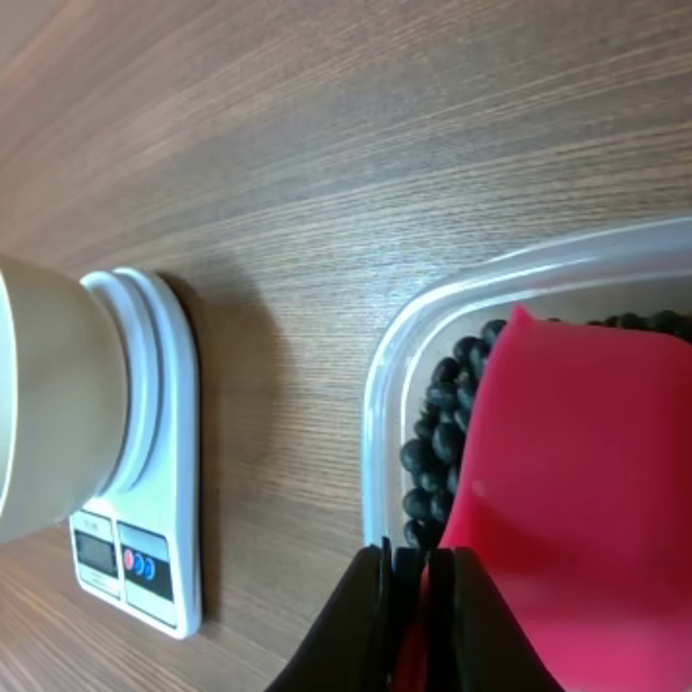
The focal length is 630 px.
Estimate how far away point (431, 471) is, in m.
0.17
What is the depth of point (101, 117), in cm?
47.9
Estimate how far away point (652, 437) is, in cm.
12.7
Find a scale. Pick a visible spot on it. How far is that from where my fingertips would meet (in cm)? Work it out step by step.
Where the fingertips would meet: pixel (418, 578), depth ≈ 9.5 cm
Scale: pixel (136, 524), depth ≈ 37.6 cm
Ahead = object depth - fingertip depth = 37.6 - 9.5 = 28.1 cm
Right of the fingertips ≈ -17.0 cm
Down from the fingertips ≈ 7.1 cm
Distance = sqrt(ahead^2 + right^2 + down^2) = sqrt(28.1^2 + (-17.0)^2 + 7.1^2) = 33.6 cm
